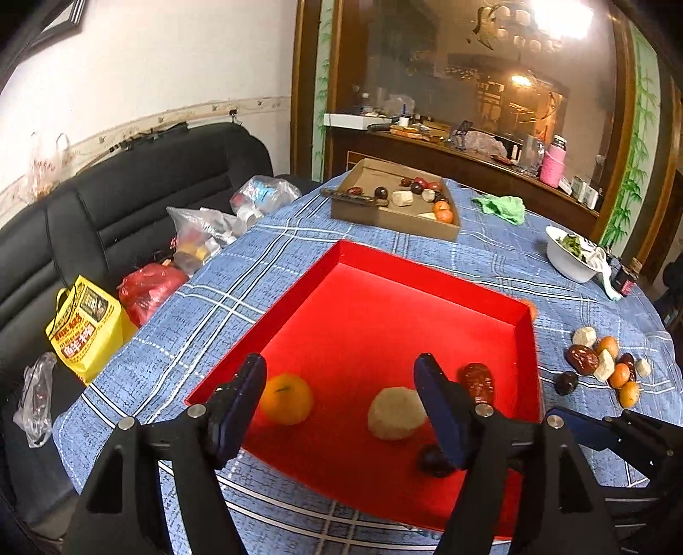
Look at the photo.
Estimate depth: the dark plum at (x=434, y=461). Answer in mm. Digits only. 129
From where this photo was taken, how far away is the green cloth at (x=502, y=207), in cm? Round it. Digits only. 51
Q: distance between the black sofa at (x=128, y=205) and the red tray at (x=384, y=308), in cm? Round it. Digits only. 96
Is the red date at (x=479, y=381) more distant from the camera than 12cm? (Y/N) Y
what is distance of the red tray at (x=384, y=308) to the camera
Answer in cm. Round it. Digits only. 26
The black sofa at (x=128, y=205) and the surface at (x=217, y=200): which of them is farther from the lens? surface at (x=217, y=200)
